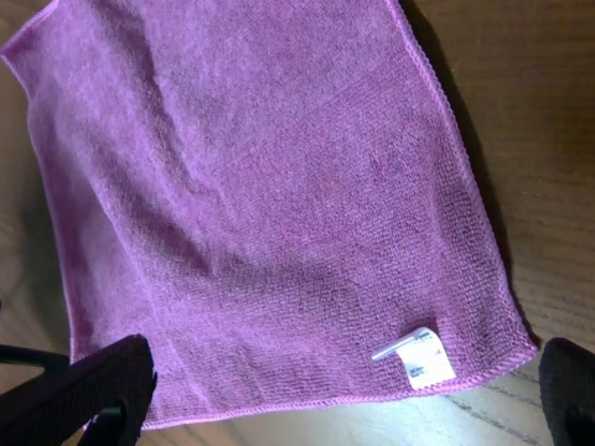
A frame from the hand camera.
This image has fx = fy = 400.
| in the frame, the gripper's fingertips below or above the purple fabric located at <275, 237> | Below. |
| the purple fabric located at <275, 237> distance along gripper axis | 0.108m. |
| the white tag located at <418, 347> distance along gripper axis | 0.057m. |
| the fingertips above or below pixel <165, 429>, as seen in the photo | Above. |
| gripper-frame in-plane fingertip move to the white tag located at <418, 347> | Right 0.031m and down 0.045m. |
